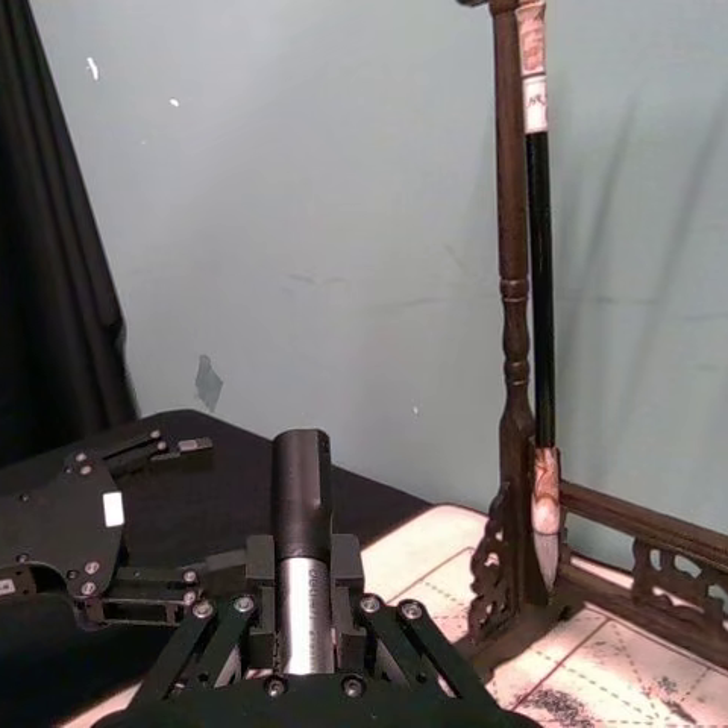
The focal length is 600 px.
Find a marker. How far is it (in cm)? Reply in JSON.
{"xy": [302, 501], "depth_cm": 16.4}
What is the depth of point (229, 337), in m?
0.702
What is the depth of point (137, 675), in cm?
34.8
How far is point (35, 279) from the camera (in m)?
0.876
